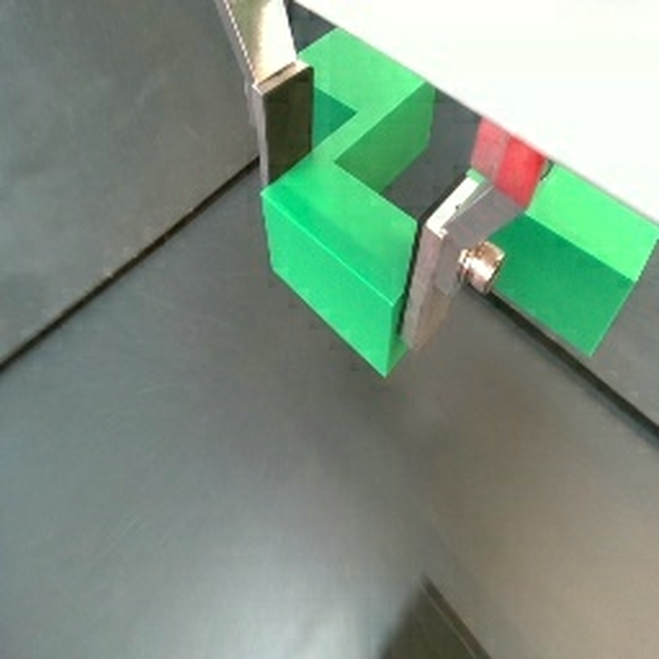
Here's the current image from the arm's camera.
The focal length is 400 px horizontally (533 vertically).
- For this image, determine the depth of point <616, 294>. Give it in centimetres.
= 13.9
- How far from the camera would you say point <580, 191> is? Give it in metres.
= 0.155
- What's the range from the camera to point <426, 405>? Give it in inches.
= 9.8
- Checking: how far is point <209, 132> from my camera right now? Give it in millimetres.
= 342
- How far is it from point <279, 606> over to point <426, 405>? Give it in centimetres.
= 12.0
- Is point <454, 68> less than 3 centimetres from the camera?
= no
